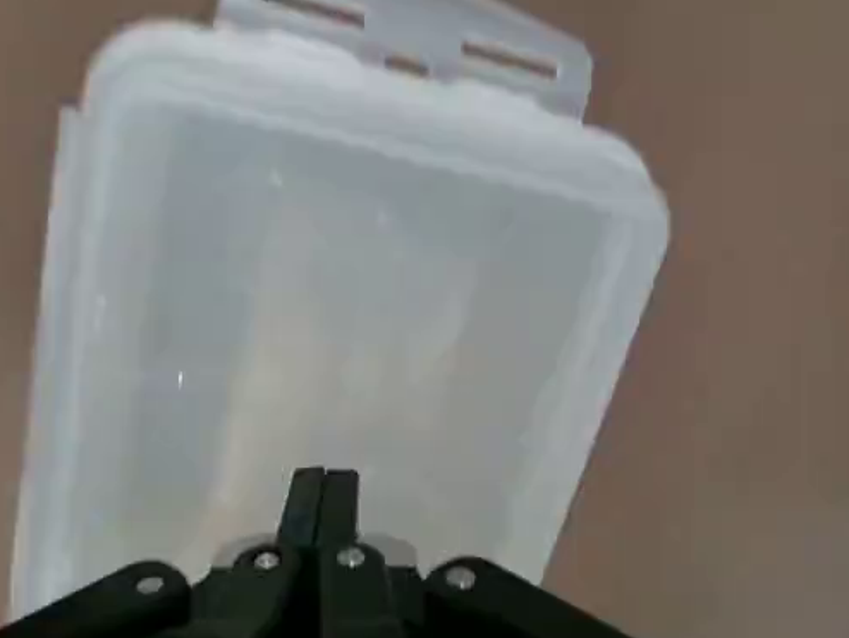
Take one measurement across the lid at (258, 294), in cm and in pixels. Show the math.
Actual size: about 16.5 cm
Edge pixels: (45, 272), (633, 333)
Apparent size = sqrt((633 - 45)^2 + (333 - 272)^2) = 591 px
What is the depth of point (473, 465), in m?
0.296
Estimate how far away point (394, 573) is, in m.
0.112
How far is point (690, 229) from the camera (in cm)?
30.0
